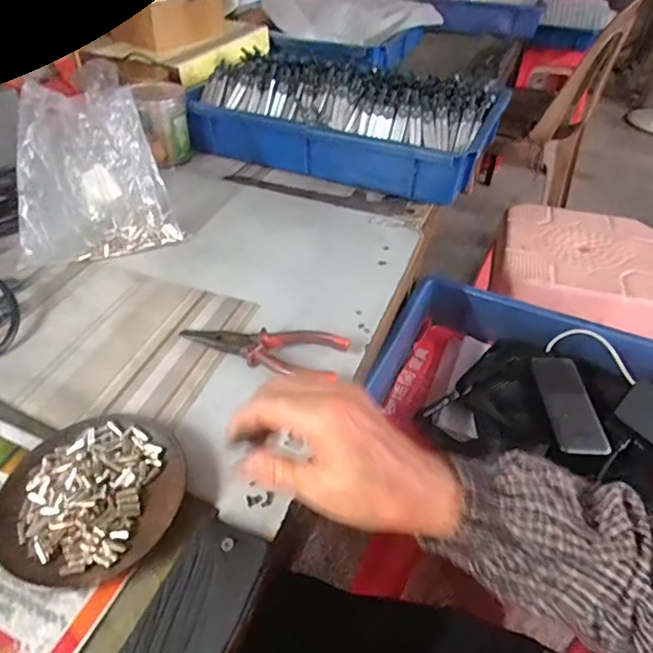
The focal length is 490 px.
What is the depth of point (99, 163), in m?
0.50
